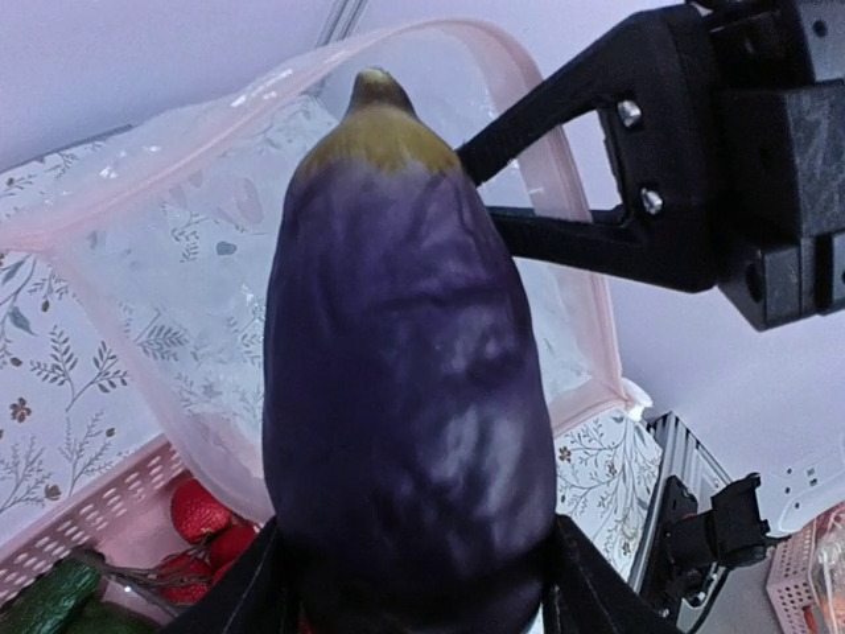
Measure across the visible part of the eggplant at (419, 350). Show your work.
True size ≈ 5.2 cm
Endpoints: (264, 350), (536, 350)
Apparent size = 536 − 264 = 272 px
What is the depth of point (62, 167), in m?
0.322
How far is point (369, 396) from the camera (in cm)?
7.2
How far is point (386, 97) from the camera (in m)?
0.095
